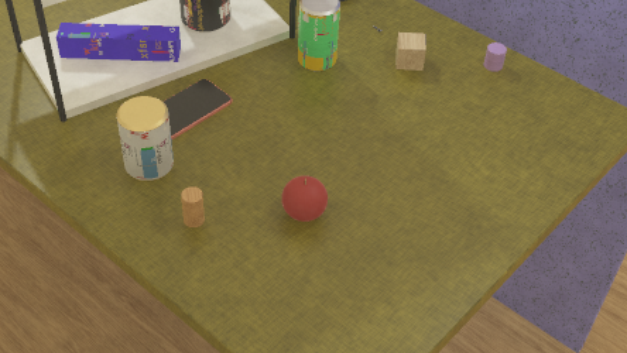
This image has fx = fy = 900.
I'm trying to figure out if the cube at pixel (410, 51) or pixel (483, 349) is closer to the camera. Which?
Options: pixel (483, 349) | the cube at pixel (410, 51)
the cube at pixel (410, 51)
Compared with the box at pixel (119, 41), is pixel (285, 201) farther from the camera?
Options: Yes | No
No
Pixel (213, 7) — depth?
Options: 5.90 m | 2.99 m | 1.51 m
1.51 m
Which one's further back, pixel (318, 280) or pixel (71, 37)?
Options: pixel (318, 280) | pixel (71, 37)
pixel (71, 37)
